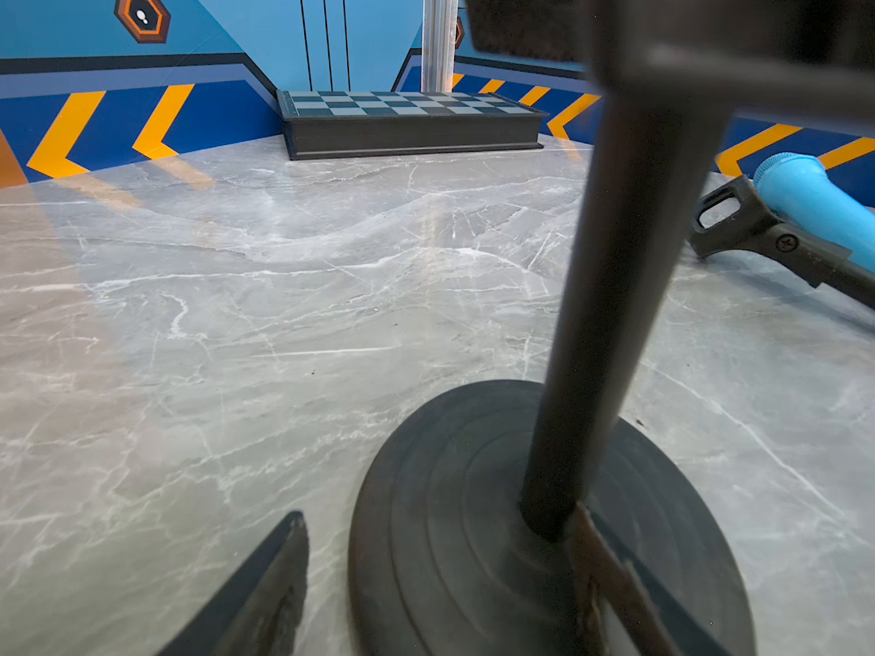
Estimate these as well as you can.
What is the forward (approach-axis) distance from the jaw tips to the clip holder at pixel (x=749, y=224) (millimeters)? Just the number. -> 186
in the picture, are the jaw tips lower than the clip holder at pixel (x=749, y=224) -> yes
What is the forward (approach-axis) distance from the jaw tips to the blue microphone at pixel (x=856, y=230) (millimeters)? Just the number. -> 208
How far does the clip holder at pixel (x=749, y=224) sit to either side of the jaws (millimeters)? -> right 201
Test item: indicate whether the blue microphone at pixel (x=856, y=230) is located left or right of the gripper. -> right
